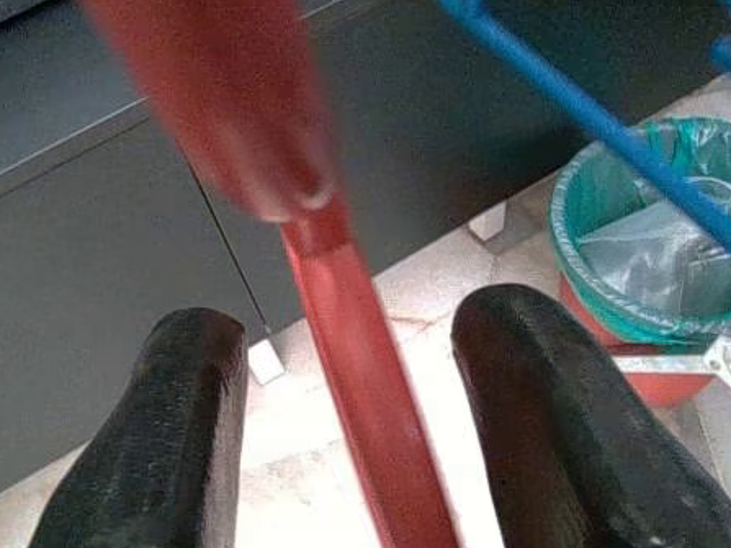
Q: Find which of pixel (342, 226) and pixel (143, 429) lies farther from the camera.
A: pixel (342, 226)
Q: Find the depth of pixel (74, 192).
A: 41.8cm
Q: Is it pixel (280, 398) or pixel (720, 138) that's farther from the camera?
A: pixel (280, 398)
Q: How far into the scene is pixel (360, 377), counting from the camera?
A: 10.4cm
